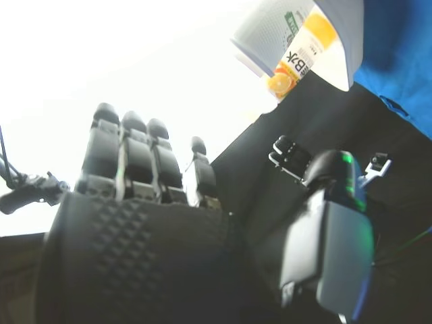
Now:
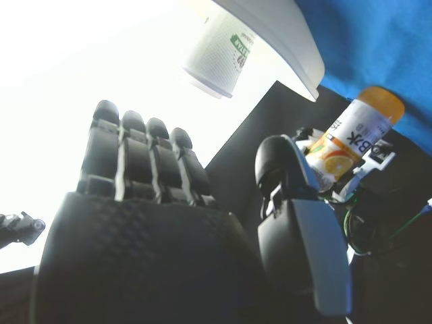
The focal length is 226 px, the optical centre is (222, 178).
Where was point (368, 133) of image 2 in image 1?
moved
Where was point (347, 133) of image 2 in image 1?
moved
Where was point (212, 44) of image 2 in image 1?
[265, 18]
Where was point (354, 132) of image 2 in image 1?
moved
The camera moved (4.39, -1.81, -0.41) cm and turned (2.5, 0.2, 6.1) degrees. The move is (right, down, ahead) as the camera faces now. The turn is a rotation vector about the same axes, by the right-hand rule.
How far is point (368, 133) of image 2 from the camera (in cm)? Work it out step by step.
Match in image 1: it moved, so can't triangulate
Depth ≈ 32.3 cm
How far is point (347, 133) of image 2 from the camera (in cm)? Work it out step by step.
Match in image 1: it moved, so can't triangulate
Depth ≈ 33.1 cm
